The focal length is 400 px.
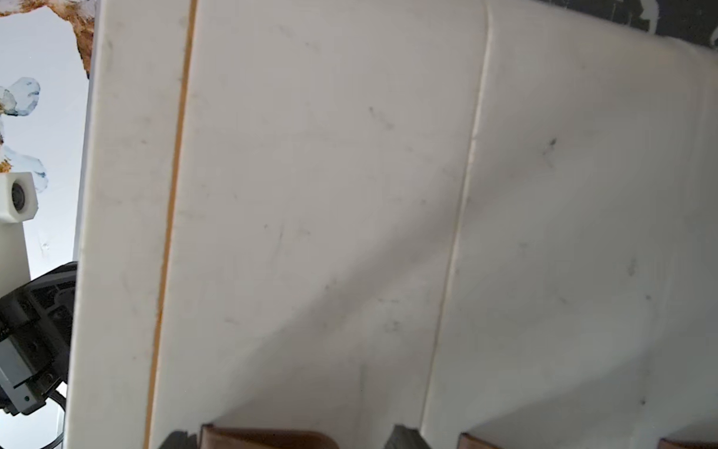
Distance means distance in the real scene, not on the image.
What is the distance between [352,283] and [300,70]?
0.171 ft

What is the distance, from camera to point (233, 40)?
90 millimetres

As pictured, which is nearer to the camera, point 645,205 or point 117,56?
point 117,56

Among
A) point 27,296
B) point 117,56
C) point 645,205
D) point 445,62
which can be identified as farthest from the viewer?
point 27,296

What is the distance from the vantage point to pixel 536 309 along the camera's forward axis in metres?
0.120

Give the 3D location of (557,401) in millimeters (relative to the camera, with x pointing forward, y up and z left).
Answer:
(124, -47, -55)

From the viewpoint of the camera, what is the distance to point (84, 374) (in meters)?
0.089

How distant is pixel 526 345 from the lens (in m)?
0.120

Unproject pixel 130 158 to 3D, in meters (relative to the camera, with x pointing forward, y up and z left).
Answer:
(0.087, 0.015, 0.055)

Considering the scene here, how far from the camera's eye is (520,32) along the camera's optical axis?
11.0 cm

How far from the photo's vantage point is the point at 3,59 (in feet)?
1.664

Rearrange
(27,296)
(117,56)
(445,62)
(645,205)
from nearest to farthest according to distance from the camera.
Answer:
(117,56), (445,62), (645,205), (27,296)

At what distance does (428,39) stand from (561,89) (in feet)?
0.127

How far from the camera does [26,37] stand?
0.513 meters

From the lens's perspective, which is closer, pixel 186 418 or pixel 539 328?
pixel 186 418

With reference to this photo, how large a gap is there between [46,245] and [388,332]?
0.650 metres

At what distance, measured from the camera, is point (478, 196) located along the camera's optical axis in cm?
11.2

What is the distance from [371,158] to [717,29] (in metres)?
0.209

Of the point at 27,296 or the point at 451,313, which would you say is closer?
the point at 451,313

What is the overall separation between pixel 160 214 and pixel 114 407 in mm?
47

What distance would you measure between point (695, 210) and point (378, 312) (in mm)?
96

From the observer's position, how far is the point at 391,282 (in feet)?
0.356

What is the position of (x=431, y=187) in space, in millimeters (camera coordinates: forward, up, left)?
(108, 9, -18)
